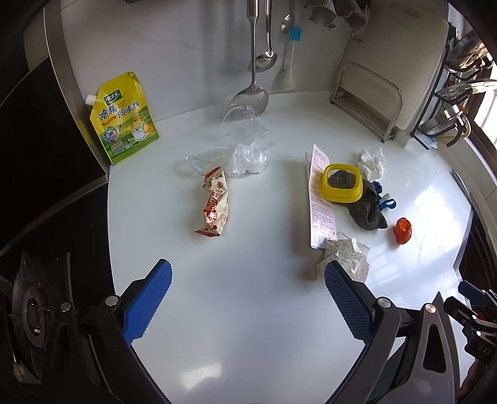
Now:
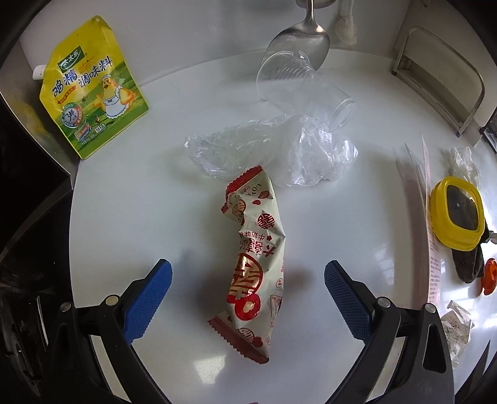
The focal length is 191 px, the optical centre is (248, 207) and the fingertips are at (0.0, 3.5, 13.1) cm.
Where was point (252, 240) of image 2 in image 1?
[214, 192]
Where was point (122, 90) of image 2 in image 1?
[145, 124]
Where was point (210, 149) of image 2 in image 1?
[197, 161]
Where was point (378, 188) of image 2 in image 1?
[285, 176]
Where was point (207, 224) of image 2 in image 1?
[195, 194]
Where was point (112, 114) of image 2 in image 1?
[138, 138]
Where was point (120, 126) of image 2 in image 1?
[141, 146]
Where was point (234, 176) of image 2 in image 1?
[209, 171]
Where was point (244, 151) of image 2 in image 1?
[213, 161]
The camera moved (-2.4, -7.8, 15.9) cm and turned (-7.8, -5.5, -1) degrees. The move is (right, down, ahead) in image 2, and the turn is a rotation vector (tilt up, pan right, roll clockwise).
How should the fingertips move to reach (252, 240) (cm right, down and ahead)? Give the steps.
In image 1: (214, 192)
Lens distortion: small
With the camera's turn undone = (214, 192) rotated by (7.8, 5.5, 1) degrees = (233, 165)
Shift in y = 165 - 240 = -75 px
Pixels from centre = 165 - 207 = -42 px
Depth = (focal length · move down - pixels from centre · move ahead) / shift = (191 · (-7.8) - (-42) · 15.9) / (-75) = (-1489.8 - (-667.8)) / (-75) = -822 / (-75) = 11.0 cm
Right of the camera = (x - centre x) · depth / focal length = (252 - 248) · 11.0 / 191 = 0.2 cm
Down from the camera = (y - centre y) · depth / focal length = (240 - 207) · 11.0 / 191 = 1.9 cm
Offset = (right, down, depth) - fingertips = (0.2, 1.9, 11.0) - (0.0, 3.5, 13.1) = (0.2, -1.6, -2.1) cm
Is that point where the fingertips would close? no
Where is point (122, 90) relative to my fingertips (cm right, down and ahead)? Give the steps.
In image 1: (145, 124)
Lens distortion: too large to triangulate
Depth by eye ≈ 17.1 cm
Right of the camera ≈ -16.3 cm
Down from the camera ≈ -15.1 cm
Offset = (right, down, depth) - fingertips = (-16.3, -15.1, 17.1) - (0.0, 3.5, 13.1) = (-16.3, -18.6, 4.0) cm
Is that point where the fingertips would close? no
